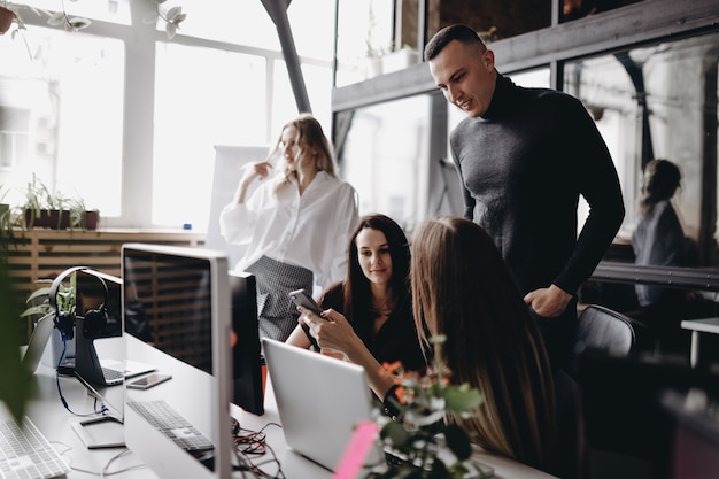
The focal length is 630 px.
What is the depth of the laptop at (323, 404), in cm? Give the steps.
Opposite edges: (302, 350), (332, 471)
Physical size ≈ 20.8 cm
Apparent size = √((332 - 302)² + (471 - 350)²) = 125 px
Distance from the camera = focal length × physical size / apparent size = 630 × 20.8 / 125 = 104.8 cm
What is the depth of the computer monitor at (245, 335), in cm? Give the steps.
Opposite edges: (246, 272), (249, 412)
Physical size ≈ 27.5 cm
Apparent size = √((249 - 246)² + (412 - 272)²) = 140 px
Distance from the camera = focal length × physical size / apparent size = 630 × 27.5 / 140 = 123.8 cm
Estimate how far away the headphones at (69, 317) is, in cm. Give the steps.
Opposite edges: (72, 267), (72, 338)
Physical size ≈ 19.2 cm
Apparent size = 338 - 267 = 71 px
Distance from the camera = focal length × physical size / apparent size = 630 × 19.2 / 71 = 170.4 cm
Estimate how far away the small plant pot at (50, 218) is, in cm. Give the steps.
Opposite edges: (24, 218), (70, 219)
Physical size ≈ 28.6 cm
Apparent size = √((70 - 24)² + (219 - 218)²) = 46 px
Distance from the camera = focal length × physical size / apparent size = 630 × 28.6 / 46 = 391.7 cm
